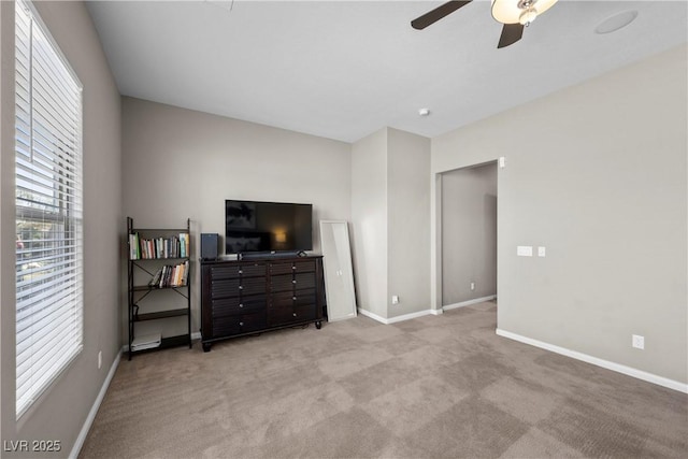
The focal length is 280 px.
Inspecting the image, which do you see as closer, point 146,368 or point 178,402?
point 178,402

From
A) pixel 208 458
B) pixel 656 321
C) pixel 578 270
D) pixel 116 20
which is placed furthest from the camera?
pixel 578 270

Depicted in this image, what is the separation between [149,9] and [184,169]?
5.96ft

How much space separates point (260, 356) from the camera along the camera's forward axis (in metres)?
2.93

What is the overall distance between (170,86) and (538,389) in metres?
4.51

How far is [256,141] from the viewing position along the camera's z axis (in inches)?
154

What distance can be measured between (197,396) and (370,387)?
140cm

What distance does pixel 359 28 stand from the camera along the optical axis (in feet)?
6.95

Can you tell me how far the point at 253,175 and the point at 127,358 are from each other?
2526 mm

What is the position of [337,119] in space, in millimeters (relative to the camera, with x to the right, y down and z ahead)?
(-96, -1503, 3805)

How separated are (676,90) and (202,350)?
16.6ft

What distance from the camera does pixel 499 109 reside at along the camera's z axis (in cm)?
346

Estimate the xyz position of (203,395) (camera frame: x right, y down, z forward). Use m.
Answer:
(-1.13, 1.34, 2.24)

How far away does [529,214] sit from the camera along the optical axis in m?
3.25

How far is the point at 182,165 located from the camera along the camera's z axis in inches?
135

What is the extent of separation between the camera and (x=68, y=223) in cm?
166

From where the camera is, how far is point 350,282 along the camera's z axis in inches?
174

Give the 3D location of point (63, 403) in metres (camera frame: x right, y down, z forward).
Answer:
(-1.48, 0.92, 1.47)

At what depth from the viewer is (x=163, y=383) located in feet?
7.91

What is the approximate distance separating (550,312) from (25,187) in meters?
4.27

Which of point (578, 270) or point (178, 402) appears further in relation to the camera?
point (578, 270)

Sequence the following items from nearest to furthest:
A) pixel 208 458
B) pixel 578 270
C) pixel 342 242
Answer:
pixel 208 458, pixel 578 270, pixel 342 242

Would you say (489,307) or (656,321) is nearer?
(656,321)
